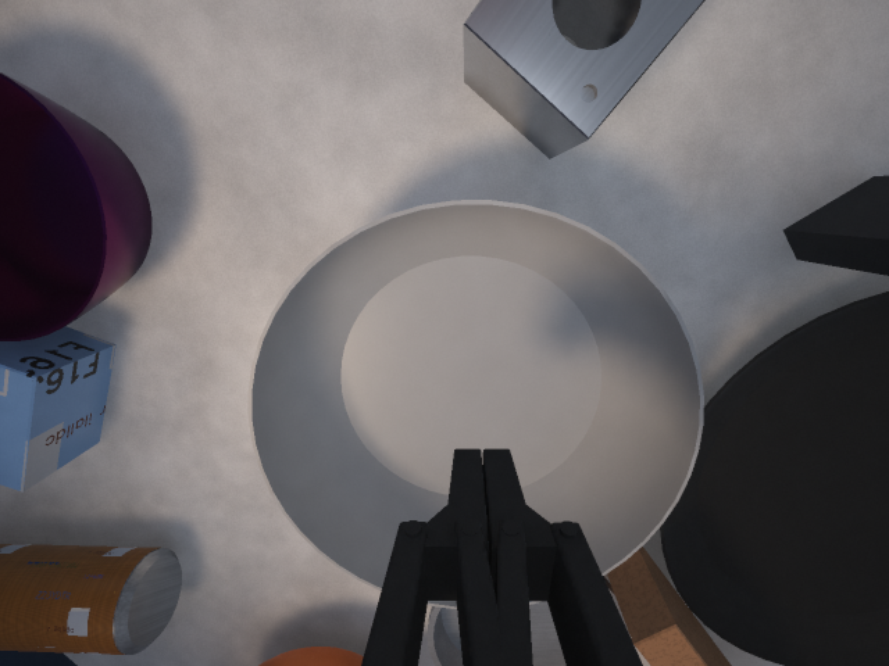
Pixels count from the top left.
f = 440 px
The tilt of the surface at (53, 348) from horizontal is 90°.
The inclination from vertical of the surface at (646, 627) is 0°.
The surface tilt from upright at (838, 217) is 0°.
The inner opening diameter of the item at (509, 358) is 182 mm.
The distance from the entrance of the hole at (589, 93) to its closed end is 3 mm.
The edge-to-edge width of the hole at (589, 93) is 5 mm.
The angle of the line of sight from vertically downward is 17°.
